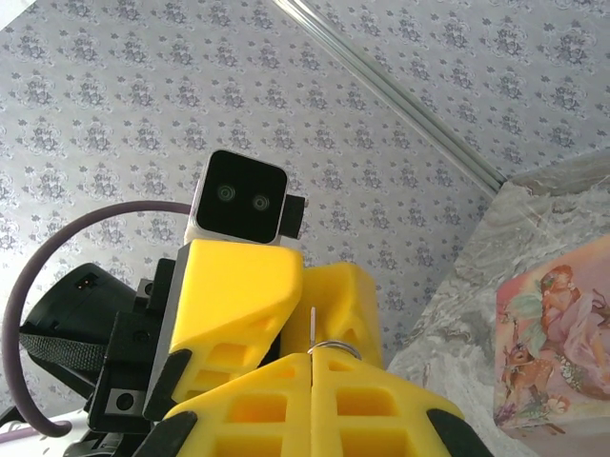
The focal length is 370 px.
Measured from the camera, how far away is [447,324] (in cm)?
61.7

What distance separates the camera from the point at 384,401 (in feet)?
0.235

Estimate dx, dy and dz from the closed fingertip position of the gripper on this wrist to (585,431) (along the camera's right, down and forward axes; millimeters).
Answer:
(201, 112, 174)

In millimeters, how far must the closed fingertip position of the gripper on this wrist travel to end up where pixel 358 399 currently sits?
23

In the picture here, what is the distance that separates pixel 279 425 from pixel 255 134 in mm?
705

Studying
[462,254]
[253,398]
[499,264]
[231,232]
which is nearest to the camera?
[253,398]

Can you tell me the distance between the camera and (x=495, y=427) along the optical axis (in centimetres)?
41.6

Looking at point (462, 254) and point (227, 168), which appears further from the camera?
point (462, 254)

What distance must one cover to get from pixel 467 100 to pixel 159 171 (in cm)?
58.0

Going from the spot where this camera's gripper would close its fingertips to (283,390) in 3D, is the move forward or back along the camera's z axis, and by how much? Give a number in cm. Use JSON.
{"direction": "back", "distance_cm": 2.2}

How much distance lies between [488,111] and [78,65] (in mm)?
746

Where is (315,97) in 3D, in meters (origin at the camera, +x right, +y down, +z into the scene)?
(0.018, -0.267, 0.759)

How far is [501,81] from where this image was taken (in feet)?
1.973

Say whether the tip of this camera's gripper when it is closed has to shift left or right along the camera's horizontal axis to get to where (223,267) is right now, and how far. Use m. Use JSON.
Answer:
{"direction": "left", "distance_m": 0.024}

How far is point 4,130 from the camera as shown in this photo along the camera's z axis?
62.8 cm

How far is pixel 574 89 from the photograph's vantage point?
20.91 inches

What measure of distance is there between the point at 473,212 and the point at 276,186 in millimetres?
737

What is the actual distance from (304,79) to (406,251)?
0.411m

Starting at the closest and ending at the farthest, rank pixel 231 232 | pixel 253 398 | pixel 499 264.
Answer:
pixel 253 398 → pixel 231 232 → pixel 499 264

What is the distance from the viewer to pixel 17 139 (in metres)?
0.631

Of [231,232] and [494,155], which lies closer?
[231,232]

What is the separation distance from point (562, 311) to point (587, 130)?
381mm

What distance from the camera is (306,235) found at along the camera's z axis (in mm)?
728

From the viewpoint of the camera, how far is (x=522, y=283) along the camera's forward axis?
403 millimetres

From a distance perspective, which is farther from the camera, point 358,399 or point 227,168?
point 227,168

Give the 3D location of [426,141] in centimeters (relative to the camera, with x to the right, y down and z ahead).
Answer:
(25.8, -18.7, 80.1)

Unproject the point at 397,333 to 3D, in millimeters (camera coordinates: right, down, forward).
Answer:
(183, 213, 747)
